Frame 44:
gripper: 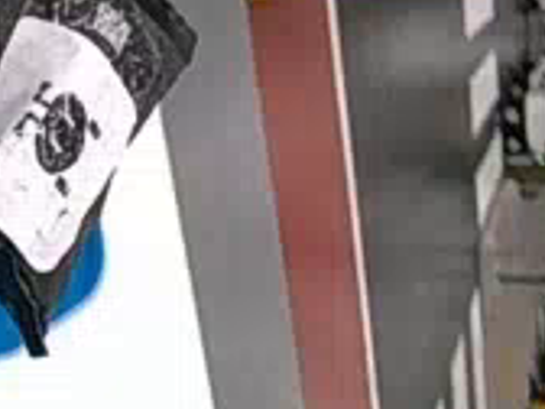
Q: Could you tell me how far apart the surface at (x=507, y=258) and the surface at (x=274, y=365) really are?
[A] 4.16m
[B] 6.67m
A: [B] 6.67m
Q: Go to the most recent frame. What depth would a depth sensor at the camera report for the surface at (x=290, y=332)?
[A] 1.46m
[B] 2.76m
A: [B] 2.76m
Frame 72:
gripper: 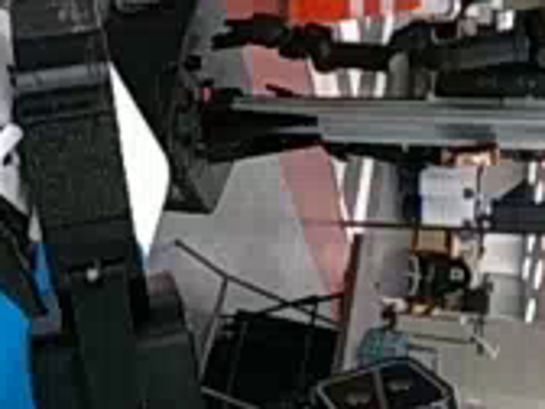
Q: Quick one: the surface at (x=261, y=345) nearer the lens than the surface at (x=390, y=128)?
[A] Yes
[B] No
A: [B] No
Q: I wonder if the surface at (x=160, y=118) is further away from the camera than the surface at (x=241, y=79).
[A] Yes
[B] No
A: [B] No
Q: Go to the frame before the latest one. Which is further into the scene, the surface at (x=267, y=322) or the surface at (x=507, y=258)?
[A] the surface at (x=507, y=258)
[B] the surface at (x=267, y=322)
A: [A] the surface at (x=507, y=258)
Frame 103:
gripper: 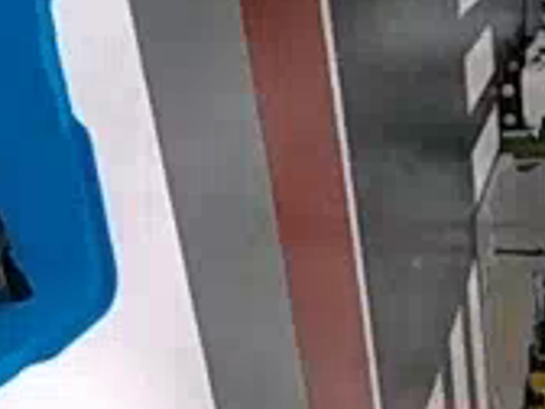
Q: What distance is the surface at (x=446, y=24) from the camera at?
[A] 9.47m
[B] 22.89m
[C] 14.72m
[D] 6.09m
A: [D] 6.09m
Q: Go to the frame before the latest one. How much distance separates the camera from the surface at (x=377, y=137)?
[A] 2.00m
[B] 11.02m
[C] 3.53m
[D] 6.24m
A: [A] 2.00m
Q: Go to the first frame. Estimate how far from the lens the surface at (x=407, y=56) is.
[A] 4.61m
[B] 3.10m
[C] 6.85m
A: [A] 4.61m
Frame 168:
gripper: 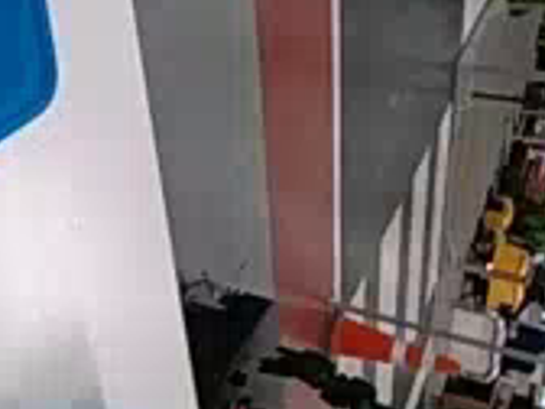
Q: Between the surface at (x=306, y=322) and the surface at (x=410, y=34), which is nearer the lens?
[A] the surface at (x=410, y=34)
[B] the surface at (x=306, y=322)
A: [B] the surface at (x=306, y=322)
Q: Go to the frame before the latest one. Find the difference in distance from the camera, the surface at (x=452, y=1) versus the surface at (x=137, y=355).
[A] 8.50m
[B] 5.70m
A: [B] 5.70m
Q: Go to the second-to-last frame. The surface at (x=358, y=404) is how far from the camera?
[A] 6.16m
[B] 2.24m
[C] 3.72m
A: [C] 3.72m
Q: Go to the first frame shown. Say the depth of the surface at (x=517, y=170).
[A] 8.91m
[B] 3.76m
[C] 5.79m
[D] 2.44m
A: [A] 8.91m
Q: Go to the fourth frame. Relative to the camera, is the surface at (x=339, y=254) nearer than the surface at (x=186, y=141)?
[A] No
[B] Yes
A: [A] No
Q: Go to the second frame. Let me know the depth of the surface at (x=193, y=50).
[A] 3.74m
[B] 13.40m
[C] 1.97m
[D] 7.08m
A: [C] 1.97m
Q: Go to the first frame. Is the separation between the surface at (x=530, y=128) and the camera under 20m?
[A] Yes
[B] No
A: [A] Yes
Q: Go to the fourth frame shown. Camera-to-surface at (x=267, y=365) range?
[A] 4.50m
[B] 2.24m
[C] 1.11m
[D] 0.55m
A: [B] 2.24m
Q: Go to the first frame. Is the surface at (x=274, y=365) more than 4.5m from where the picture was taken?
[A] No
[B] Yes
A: [A] No
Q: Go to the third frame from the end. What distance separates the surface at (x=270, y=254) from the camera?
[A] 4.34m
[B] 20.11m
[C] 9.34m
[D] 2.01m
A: [A] 4.34m
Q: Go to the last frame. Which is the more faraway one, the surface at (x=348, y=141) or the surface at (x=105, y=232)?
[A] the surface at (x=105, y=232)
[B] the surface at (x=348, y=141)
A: [B] the surface at (x=348, y=141)
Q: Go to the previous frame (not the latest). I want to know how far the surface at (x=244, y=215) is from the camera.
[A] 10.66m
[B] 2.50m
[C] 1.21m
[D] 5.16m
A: [B] 2.50m
